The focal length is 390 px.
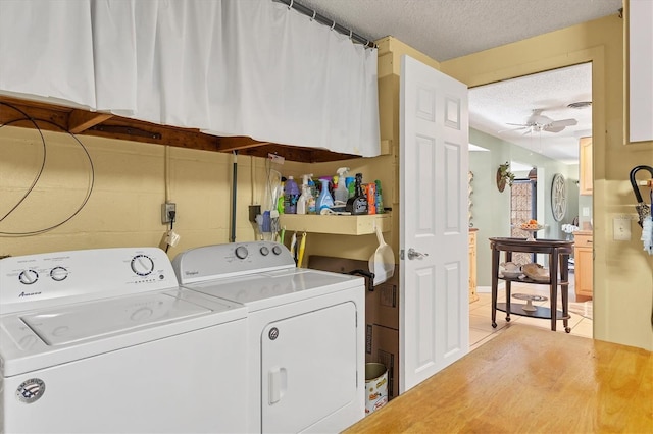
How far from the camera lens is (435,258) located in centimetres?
235

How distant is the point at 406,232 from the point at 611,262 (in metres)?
1.15

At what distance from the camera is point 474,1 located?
2.02 meters

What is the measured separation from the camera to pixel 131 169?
183 cm

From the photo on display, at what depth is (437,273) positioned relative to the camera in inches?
93.1

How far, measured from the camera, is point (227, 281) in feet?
5.76

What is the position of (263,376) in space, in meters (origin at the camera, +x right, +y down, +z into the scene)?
(-0.22, 0.57, 1.39)

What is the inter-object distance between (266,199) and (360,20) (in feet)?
3.84

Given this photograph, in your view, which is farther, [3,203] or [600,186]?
[600,186]

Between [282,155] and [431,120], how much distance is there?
3.09ft

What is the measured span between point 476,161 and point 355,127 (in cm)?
397

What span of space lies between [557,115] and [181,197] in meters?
4.39

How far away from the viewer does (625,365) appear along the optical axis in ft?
3.22

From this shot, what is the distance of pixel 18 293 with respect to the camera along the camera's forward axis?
1267 millimetres

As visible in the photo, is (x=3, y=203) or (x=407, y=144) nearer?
(x=3, y=203)

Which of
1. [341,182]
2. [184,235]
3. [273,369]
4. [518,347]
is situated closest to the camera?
[518,347]

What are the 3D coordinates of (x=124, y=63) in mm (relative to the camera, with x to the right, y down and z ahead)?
(-715, -545, 1387)

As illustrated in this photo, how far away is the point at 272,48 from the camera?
1896 millimetres

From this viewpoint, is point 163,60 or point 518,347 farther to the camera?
point 163,60

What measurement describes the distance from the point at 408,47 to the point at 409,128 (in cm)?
77

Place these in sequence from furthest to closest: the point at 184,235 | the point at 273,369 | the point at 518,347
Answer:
1. the point at 184,235
2. the point at 273,369
3. the point at 518,347

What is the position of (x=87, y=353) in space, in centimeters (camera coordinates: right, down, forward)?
(-60, 34, 98)

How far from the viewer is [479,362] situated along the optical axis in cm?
101
